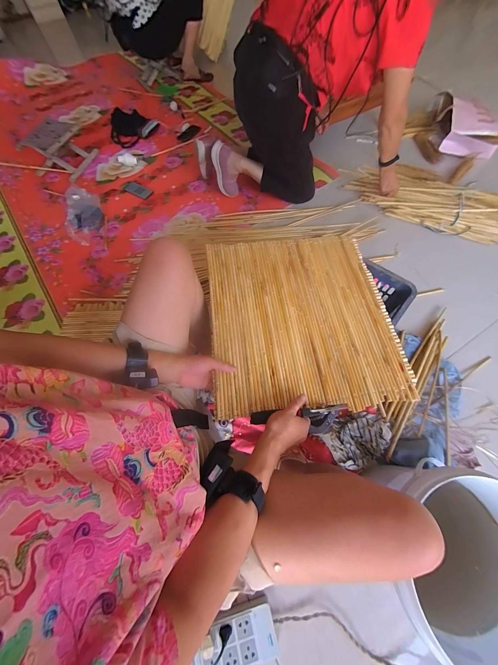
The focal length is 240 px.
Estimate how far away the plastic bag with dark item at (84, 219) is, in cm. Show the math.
Opposite edges: (83, 188), (84, 245)
Real span ≈ 27.8 cm
Apparent span = √((84 - 83)² + (245 - 188)²) = 57 px
Distance from the camera = focal length · real span / apparent span = 240 · 27.8 / 57 = 117.1 cm
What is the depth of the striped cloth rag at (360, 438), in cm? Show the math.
Opposite edges: (333, 458), (389, 422)
Real span ≈ 20.1 cm
Apparent span = √((389 - 333)² + (458 - 422)²) = 67 px
Distance from the camera = focal length · real span / apparent span = 240 · 20.1 / 67 = 72.0 cm
